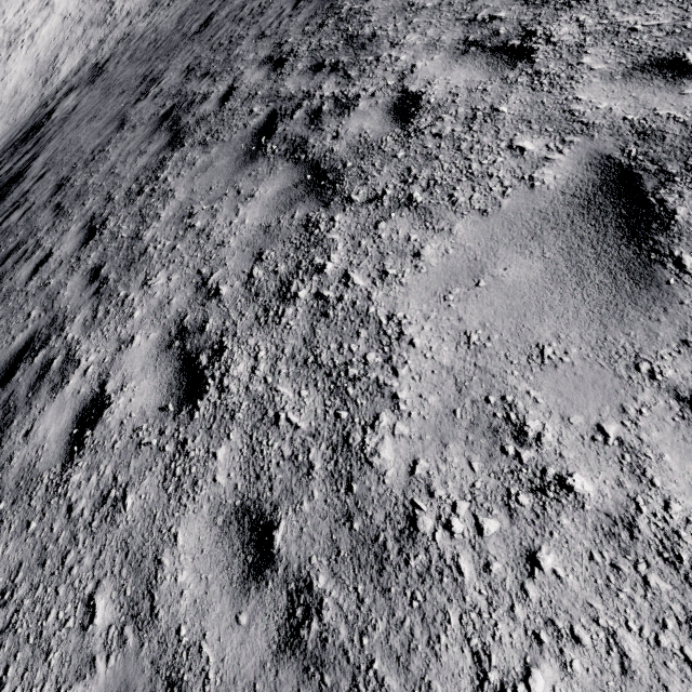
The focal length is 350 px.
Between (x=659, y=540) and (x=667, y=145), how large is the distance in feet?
7.49

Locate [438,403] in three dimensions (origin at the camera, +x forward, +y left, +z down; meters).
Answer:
(1.86, -0.50, 0.31)

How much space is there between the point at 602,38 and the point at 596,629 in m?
4.12

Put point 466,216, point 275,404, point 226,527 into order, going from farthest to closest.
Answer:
point 466,216 → point 275,404 → point 226,527

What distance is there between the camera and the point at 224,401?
2432 millimetres

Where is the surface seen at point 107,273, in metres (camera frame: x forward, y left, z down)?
(4.19, 2.89, -0.88)

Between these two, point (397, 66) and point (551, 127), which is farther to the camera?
point (397, 66)

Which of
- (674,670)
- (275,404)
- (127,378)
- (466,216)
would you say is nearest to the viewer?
(674,670)

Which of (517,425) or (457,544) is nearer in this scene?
(457,544)

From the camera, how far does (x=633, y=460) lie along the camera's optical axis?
1464mm

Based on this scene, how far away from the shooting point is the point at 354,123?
12.1ft

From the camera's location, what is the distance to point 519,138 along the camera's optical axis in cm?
264

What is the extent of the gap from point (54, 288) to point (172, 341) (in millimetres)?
2997

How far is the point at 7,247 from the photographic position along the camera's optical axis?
22.8 ft

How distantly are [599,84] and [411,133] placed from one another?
1.43 m

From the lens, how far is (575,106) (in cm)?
259

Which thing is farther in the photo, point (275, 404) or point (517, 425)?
point (275, 404)

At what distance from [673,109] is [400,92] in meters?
2.37

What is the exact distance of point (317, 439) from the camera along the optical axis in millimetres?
2020

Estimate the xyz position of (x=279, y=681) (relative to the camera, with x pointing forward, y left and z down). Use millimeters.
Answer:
(1501, 288, 1456)

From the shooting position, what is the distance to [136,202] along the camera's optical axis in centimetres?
508

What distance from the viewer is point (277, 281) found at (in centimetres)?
288

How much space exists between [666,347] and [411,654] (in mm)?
1764
